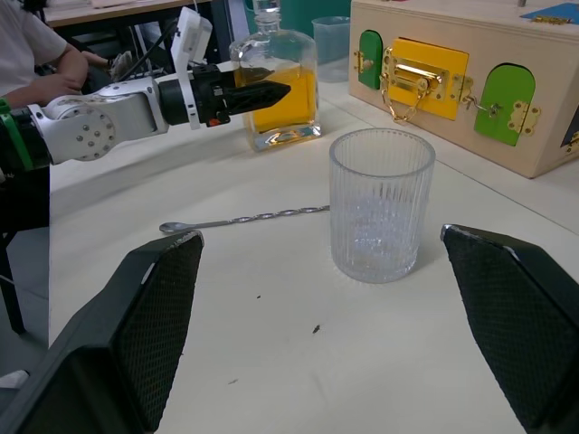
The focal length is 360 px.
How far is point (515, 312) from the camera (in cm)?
7.2
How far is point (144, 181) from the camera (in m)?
0.406
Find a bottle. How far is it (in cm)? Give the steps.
Location: (274, 54)
Edge pixels: (235, 79), (316, 63)
Span in the image = √((316 - 235)² + (79 - 63)²) = 83 px
Real span ≈ 9.3 cm
Depth = focal length · real span / span in the image = 360 · 9.3 / 83 = 40.3 cm
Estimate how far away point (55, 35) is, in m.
1.034
